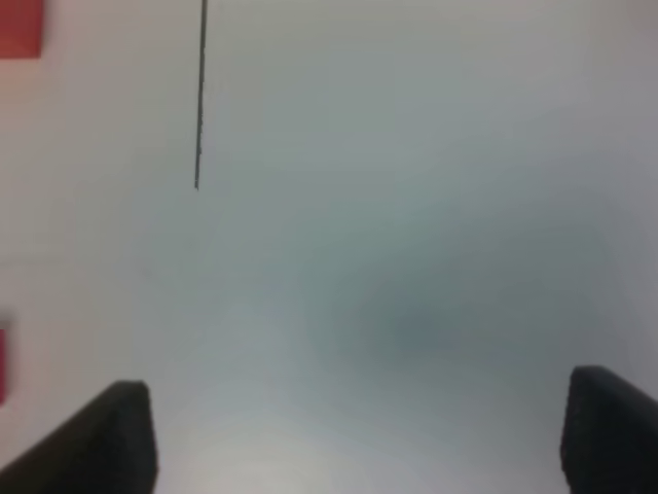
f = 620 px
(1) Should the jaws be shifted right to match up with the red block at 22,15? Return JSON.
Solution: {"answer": false}
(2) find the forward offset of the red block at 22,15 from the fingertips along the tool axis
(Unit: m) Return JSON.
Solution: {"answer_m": 0.247}
